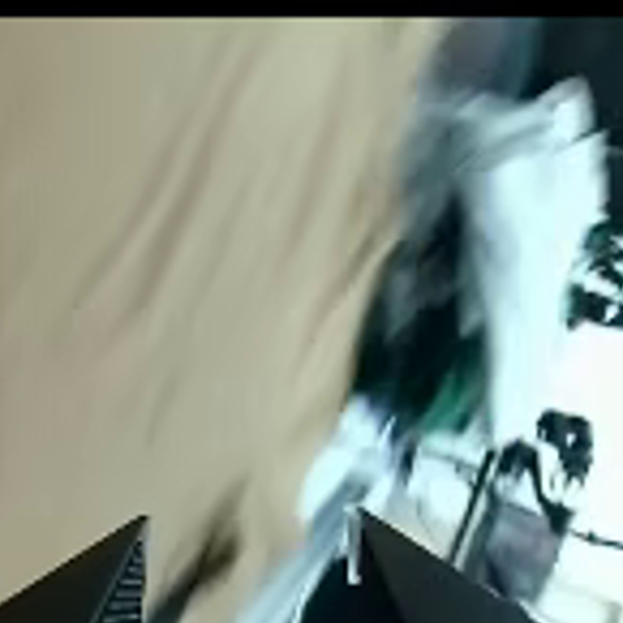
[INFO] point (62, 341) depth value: 13.9 in.
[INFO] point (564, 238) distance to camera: 38.3 in.
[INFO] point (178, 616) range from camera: 22.8 in.
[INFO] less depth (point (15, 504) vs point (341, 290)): Point (15, 504).
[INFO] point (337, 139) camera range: 22.7 in.
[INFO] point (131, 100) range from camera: 13.7 in.
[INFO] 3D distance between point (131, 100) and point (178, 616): 13.3 in.
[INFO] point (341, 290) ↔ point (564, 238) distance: 14.1 in.
